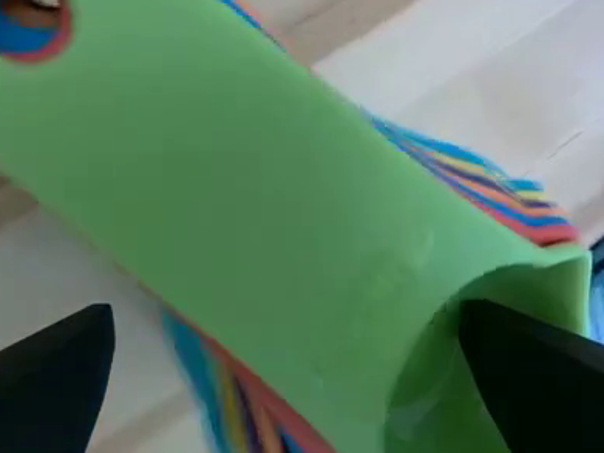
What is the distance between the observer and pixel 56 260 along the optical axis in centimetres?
11.2

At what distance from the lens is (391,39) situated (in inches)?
5.82

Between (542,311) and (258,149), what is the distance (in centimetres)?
7.2

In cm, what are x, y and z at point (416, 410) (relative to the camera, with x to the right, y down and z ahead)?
(2.3, 3.8, 10.7)

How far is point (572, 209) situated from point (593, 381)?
0.540 ft

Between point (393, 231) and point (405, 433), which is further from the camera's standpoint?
point (405, 433)

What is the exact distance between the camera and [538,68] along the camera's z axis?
0.609 ft

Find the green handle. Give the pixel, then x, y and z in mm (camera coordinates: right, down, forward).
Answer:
[204,218], at (-13, -1, 66)

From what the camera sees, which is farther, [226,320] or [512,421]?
[512,421]

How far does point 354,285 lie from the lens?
7.3 cm

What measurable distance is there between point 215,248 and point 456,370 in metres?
0.068

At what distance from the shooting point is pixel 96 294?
0.120 metres

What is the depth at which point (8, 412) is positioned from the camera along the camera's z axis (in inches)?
2.46

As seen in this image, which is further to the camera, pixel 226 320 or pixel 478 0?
pixel 478 0

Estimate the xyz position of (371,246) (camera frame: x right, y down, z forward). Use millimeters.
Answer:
(9, 3, 72)

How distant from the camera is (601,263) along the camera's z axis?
0.244 m

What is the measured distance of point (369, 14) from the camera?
0.464 ft

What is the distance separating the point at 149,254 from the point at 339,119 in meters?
0.031
